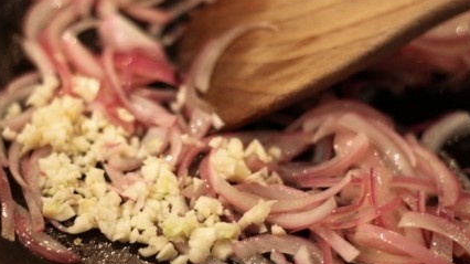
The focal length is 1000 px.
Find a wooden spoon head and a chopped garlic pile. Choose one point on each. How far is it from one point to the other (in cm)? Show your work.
Wooden spoon head: pixel (276, 51), depth: about 36.7 cm
Chopped garlic pile: pixel (142, 194), depth: about 33.6 cm
Offset in the image plane: about 7.0 cm
Depth offset = 36.7 - 33.6 = 3.1 cm
Total distance = sqrt(offset in the image plane^2 + depth offset^2) = sqrt(7.0^2 + 3.1^2) = 7.7 cm
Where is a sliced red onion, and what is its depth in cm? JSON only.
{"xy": [461, 242], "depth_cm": 32.2}
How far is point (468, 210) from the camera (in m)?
0.337
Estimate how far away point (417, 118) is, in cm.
37.9
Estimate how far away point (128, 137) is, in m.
0.360
